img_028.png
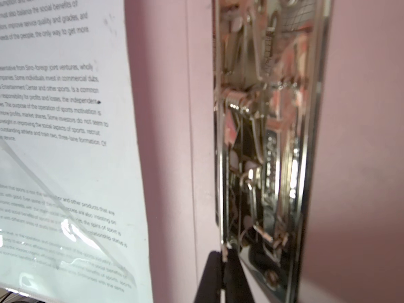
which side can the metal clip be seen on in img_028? right
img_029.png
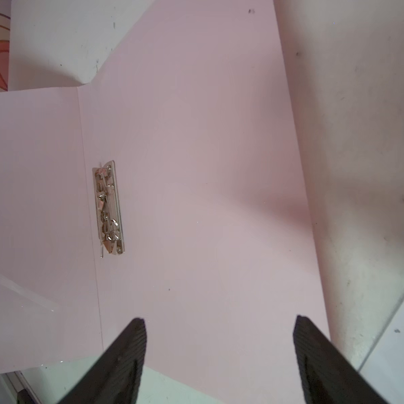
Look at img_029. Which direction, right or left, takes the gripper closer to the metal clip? left
